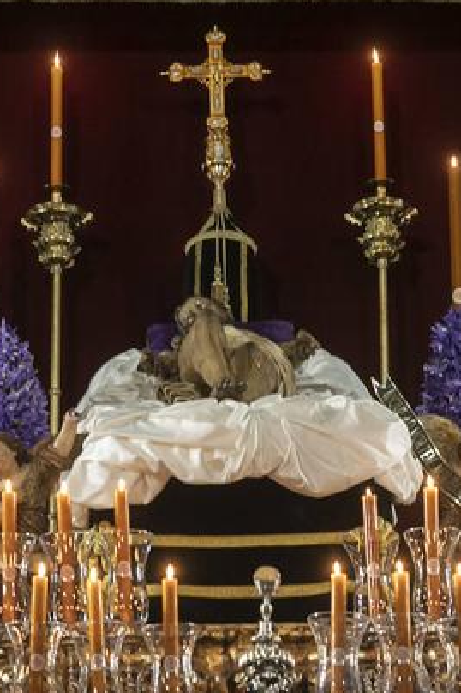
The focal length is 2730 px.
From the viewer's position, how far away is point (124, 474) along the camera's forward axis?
9.38m

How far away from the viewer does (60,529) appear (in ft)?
28.4

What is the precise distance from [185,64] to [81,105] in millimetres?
474

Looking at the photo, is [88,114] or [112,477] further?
[88,114]

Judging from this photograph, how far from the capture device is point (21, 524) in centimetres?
950

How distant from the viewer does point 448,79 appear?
11.6 meters

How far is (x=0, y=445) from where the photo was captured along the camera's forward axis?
9.55 meters

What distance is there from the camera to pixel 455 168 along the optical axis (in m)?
11.3

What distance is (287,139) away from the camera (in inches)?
456

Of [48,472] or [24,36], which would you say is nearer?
[48,472]

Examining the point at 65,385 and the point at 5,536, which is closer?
the point at 5,536

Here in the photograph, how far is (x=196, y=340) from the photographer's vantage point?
399 inches

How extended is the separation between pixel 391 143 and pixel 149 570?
9.12 ft

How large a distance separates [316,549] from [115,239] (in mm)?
2335

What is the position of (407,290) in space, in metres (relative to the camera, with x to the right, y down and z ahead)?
(0.73, -0.23, 11.27)

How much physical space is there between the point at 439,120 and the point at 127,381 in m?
2.12

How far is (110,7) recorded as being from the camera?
462 inches

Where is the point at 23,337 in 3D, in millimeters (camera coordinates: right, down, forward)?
(-848, -38, 11181)

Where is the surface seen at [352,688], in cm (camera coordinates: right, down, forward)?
(36, 101, 804)

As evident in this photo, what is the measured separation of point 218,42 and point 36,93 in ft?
2.62

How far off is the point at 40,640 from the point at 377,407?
185cm
